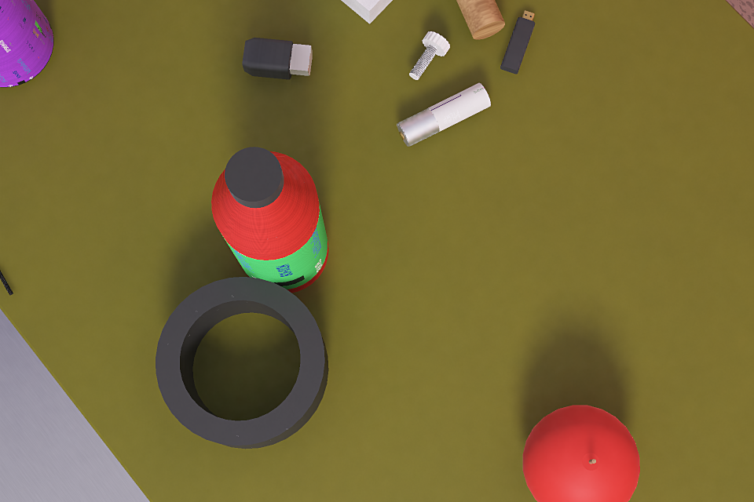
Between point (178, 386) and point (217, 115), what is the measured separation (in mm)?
202

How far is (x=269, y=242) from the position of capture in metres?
0.603

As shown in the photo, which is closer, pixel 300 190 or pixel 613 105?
pixel 300 190

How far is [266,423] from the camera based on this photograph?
0.666 meters

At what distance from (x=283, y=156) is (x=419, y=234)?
0.512ft

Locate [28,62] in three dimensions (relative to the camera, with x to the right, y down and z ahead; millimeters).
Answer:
(-241, -131, 743)

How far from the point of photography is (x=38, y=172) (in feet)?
2.470

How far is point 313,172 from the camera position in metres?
0.752

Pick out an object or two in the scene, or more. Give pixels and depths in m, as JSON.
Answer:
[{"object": "plug", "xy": [518, 43], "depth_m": 0.765}, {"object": "battery", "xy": [444, 114], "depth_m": 0.741}]

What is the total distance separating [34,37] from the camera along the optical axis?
2.406 ft

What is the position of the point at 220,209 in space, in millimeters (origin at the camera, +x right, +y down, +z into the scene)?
(-88, -23, 603)

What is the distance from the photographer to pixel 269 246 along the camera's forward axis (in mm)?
605

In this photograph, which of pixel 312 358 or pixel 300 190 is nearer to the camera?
pixel 300 190

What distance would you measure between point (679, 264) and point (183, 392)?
34.3 cm

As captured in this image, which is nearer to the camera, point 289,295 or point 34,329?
point 289,295

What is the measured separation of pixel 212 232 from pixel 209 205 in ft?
0.065

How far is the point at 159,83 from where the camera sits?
767mm

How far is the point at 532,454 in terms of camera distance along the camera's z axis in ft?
2.166
